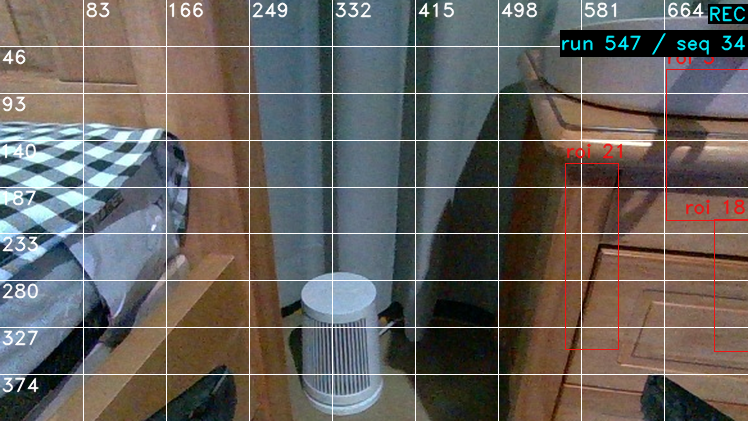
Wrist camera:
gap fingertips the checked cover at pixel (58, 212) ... 9.5 inches
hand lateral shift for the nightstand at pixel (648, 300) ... 8.0 inches to the right
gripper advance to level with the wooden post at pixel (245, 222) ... 11.4 inches
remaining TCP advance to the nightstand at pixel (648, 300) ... 11.0 inches
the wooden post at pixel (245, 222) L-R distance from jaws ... 4.8 inches to the left
